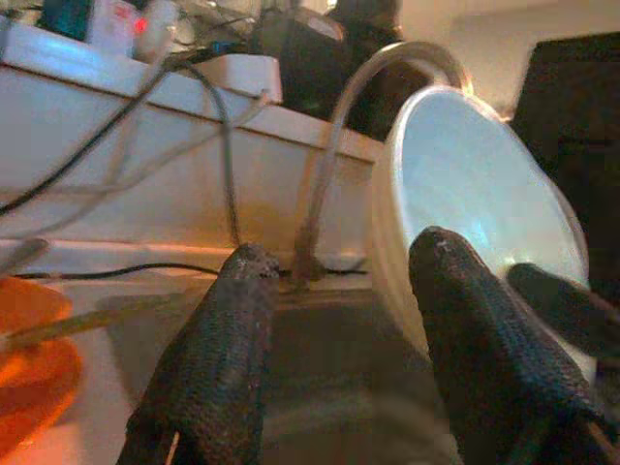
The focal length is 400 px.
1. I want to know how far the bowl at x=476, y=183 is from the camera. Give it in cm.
24.8 cm
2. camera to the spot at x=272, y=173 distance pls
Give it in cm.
54.0 cm
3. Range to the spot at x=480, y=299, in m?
0.072 m
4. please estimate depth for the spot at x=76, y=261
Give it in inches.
16.7 in
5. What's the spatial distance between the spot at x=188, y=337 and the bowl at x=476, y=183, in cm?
22.5 cm
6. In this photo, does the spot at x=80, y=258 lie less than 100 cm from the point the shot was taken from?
yep
